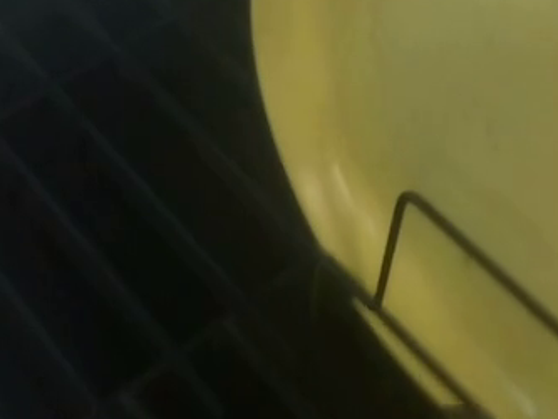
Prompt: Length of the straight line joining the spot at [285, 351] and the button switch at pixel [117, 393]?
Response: I can't answer that: there isn't a button switch in the photo.

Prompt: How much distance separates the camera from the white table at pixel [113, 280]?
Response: No white table in view, so I can't say.

Prompt: Would the spot at [453, 287] be more than 70 cm from the camera in this shot? Write 1 for yes and 0 for no.
Response: 0

Prompt: Could you estimate how far the pale-yellow plate at pixel [527, 170] is from the camera?
Response: 26.1 cm.

